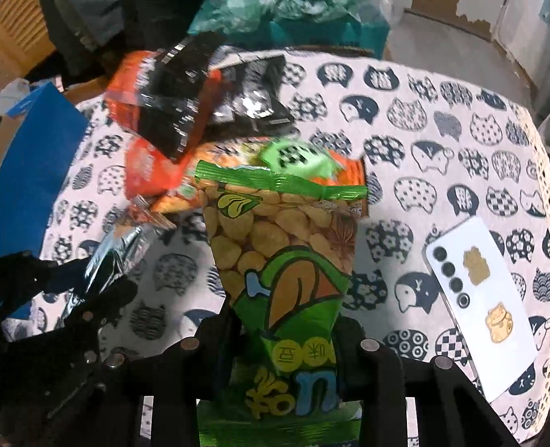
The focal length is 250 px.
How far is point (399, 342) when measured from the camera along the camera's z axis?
16.0cm

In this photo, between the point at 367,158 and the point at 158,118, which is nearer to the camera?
the point at 158,118

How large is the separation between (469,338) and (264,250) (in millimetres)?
188

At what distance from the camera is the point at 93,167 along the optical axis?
23.6 centimetres

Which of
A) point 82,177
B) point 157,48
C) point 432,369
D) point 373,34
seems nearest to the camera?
point 432,369

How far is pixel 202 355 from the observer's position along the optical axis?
72 millimetres

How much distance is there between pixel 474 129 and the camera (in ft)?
0.649

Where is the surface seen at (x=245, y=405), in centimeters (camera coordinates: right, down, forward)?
(-1.1, 6.5, 7.3)

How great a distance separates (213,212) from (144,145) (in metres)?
0.137

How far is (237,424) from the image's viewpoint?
70 millimetres

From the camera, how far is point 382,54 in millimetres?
361

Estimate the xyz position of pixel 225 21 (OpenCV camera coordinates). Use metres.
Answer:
(-0.073, -0.298, 0.278)

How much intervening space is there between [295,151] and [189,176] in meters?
0.077

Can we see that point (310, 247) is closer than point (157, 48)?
Yes

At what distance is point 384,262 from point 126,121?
9.39 inches

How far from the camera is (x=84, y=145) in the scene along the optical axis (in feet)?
0.882

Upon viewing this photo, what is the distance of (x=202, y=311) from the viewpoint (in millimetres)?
187

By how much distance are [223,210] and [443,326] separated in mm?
188

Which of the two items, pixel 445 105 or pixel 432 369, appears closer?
pixel 432 369

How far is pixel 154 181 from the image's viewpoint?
176 mm

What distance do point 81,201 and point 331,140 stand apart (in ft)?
0.909

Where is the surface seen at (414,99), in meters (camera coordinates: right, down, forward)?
(0.145, -0.133, 0.214)

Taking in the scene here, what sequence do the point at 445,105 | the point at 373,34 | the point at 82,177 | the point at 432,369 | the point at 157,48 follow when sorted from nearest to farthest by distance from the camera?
the point at 432,369 → the point at 445,105 → the point at 82,177 → the point at 373,34 → the point at 157,48
